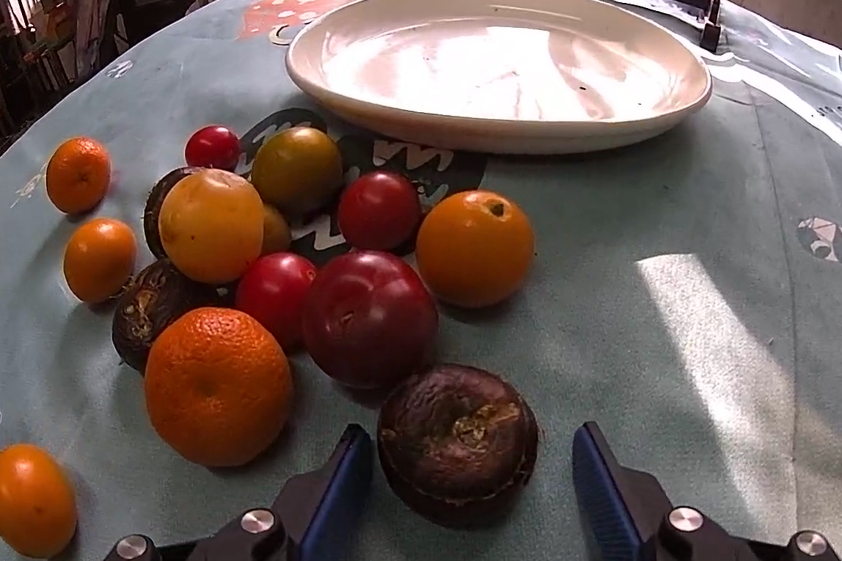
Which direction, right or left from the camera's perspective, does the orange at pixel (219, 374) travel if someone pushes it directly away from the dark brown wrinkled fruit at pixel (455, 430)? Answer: left
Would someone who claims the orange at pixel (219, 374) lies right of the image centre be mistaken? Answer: yes
